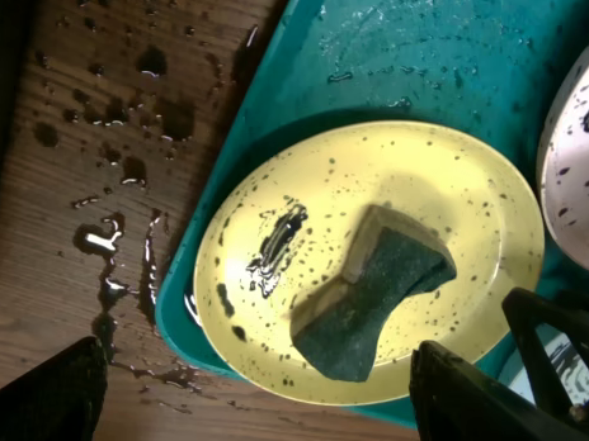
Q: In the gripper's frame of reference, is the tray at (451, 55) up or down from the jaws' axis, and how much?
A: up: 5.6 centimeters
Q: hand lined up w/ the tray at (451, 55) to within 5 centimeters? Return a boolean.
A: false
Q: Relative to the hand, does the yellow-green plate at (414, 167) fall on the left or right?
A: right
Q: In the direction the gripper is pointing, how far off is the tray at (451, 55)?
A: 12.6 centimeters
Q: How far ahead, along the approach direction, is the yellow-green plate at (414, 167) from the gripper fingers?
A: 12.4 centimeters
